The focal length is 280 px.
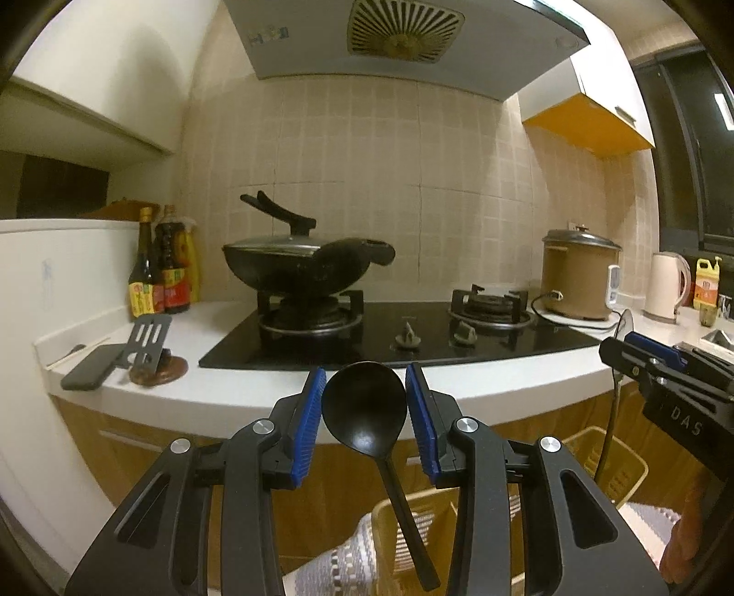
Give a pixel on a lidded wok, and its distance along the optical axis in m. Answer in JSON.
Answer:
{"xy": [298, 266], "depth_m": 0.436}

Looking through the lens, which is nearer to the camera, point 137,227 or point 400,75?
point 137,227

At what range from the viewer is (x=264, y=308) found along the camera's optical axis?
22.89 inches

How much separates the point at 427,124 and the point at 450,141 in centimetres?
9.4

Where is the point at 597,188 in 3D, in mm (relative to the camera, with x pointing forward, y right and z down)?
(899, 1069, -538)

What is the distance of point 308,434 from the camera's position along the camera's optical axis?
0.281 feet

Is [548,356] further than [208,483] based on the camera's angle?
Yes

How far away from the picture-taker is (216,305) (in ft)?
2.47

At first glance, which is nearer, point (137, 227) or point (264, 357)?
point (264, 357)

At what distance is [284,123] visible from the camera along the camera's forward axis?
73.2 cm

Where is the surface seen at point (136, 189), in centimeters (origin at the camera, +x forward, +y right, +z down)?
(67.8, -79.7, -39.8)

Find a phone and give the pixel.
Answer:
(90, 372)

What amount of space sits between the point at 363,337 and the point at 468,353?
184 mm

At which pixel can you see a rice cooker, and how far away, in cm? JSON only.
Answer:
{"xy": [578, 280], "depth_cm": 61.6}

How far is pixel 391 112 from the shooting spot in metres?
0.76

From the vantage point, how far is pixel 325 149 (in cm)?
76.9

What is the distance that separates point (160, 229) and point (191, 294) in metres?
0.24

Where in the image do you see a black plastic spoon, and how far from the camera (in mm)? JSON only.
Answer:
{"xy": [365, 408], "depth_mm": 114}

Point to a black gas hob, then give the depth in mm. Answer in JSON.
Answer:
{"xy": [399, 339], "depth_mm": 434}

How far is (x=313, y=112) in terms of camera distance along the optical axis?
736mm

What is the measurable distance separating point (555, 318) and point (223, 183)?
105.4 cm

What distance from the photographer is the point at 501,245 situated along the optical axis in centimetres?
89.6
